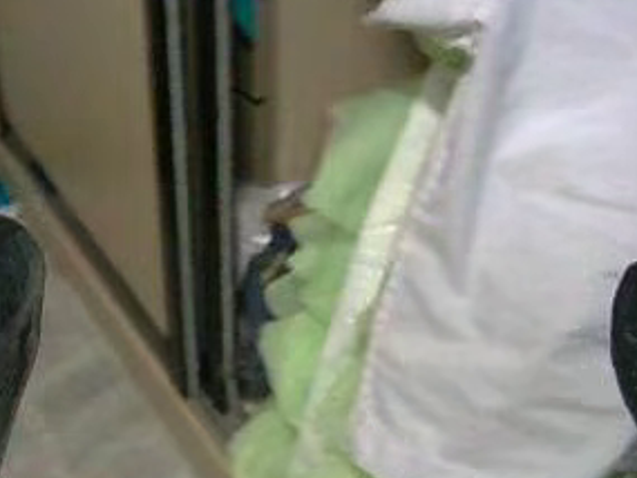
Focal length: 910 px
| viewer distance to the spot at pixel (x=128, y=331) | 121.8cm |
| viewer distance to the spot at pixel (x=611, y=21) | 57.5cm |
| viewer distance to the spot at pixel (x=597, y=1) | 57.5cm |
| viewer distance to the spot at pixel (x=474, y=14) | 56.9cm |
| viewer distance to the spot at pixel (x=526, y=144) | 59.2cm |
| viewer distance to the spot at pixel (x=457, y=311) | 62.0cm |
